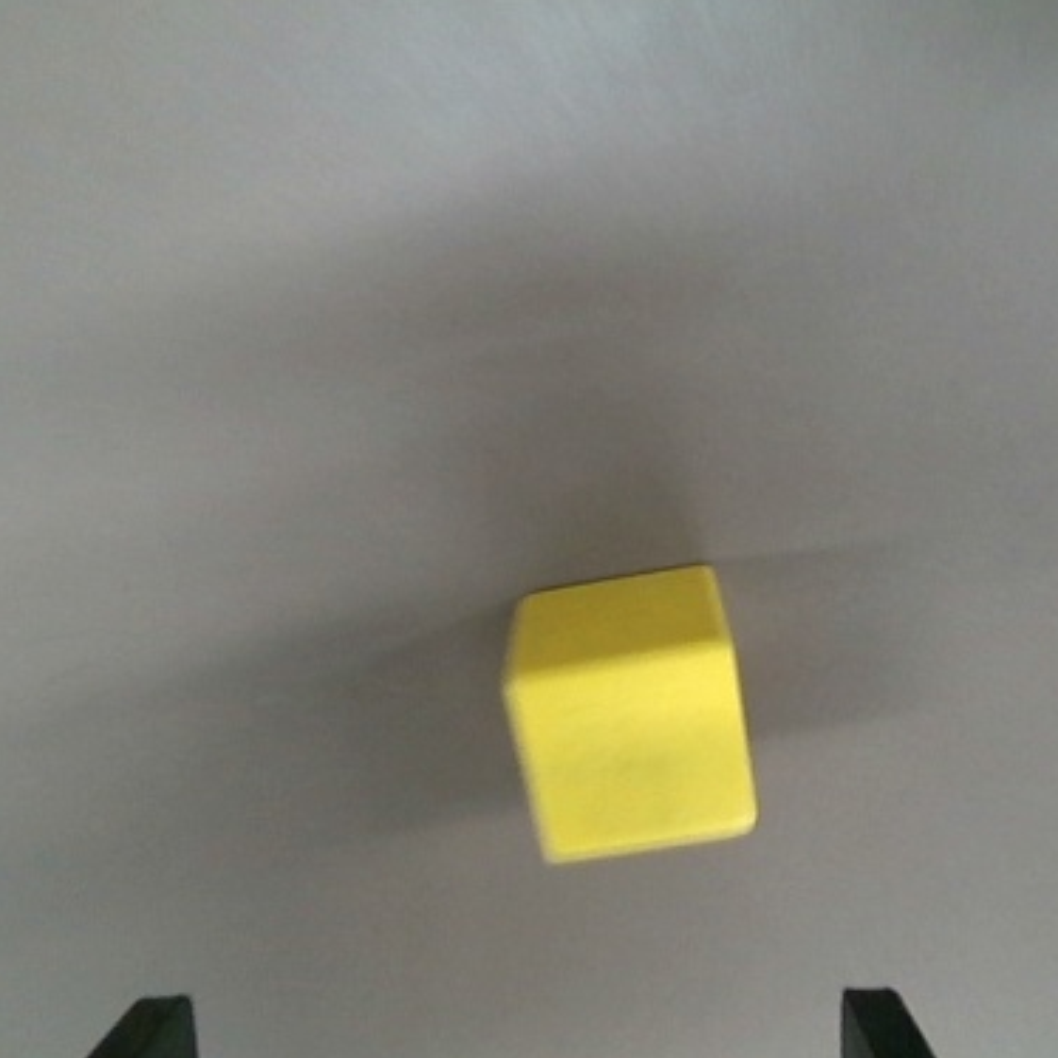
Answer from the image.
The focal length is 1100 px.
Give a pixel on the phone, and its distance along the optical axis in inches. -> No phone in view, so I can't say.
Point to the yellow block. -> (x=635, y=714)
